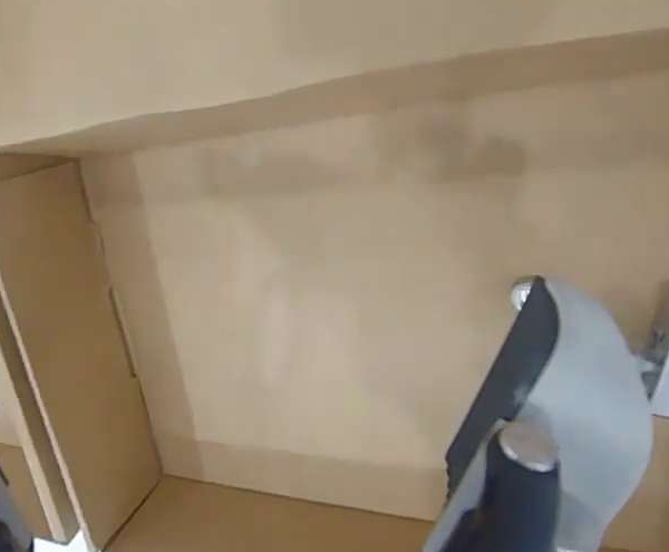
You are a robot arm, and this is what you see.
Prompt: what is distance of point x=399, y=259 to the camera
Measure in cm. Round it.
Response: 24

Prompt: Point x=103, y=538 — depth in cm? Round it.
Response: 27

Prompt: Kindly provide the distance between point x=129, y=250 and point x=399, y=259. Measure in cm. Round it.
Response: 13

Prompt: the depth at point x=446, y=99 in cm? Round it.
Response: 21

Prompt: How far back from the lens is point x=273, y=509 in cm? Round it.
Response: 29

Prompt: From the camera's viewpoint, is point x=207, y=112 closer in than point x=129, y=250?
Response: yes

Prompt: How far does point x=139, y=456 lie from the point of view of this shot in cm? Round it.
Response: 30

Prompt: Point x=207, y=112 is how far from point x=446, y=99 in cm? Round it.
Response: 9

